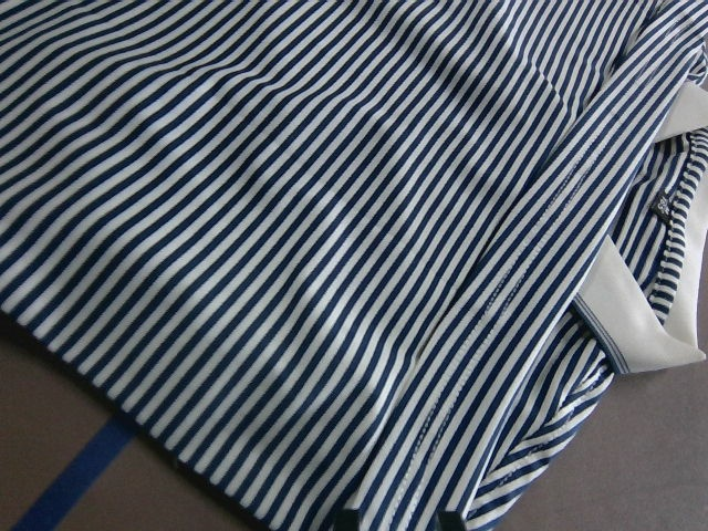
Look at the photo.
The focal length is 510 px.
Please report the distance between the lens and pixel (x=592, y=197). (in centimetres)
25.8
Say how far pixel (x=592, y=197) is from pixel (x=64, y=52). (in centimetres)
25.0
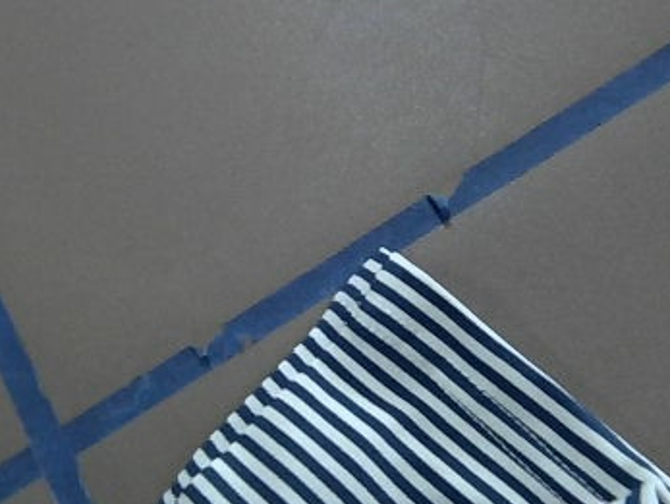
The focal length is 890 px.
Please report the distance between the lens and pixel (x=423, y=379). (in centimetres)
23.1
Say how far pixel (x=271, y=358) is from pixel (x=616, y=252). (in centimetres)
9.6
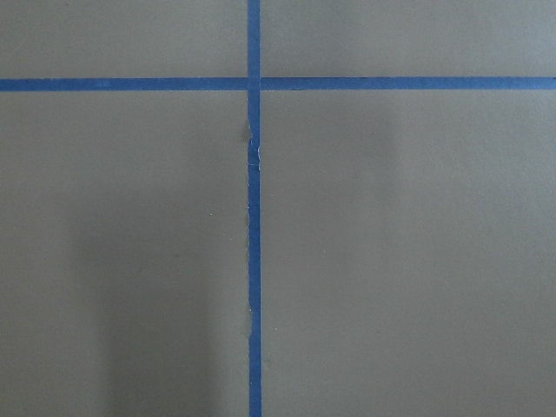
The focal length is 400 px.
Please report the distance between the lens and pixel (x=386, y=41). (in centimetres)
32.5
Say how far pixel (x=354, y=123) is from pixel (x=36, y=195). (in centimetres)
26.3
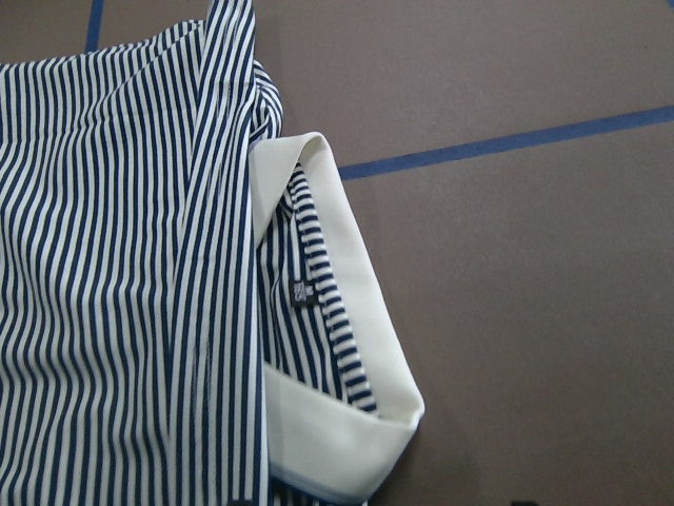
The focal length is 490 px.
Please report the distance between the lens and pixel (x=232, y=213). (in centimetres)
24.7
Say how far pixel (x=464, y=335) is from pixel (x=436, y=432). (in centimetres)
4.6
